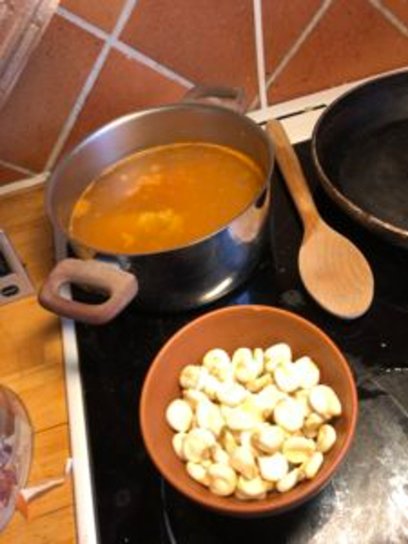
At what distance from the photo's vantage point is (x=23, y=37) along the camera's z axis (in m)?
0.54

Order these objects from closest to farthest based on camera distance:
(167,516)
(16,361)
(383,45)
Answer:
(167,516)
(16,361)
(383,45)

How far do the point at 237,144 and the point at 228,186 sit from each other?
0.17 feet

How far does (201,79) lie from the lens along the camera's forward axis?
0.72 metres

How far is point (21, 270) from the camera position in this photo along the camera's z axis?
2.14 feet

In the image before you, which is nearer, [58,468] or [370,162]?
[58,468]

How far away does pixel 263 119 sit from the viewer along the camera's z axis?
0.77m

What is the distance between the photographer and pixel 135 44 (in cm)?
66

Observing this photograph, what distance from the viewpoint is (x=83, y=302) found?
0.63m

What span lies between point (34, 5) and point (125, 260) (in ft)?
0.75

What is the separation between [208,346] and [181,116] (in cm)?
26

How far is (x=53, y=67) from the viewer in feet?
2.14

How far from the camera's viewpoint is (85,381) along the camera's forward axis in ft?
1.86

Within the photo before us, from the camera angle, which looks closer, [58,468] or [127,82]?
[58,468]

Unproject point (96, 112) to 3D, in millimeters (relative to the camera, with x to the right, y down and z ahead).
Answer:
(-122, -180, 706)

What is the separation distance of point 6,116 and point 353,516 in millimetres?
519

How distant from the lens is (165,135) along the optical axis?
66 cm

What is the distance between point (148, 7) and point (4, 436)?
44 centimetres

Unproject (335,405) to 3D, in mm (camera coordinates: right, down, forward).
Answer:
(96, 98, 456)

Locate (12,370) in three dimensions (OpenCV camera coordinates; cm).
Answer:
(-18, 9, 60)

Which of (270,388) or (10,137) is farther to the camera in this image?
(10,137)

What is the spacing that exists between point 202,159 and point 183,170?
0.08 ft

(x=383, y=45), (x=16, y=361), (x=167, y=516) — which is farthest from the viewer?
(x=383, y=45)
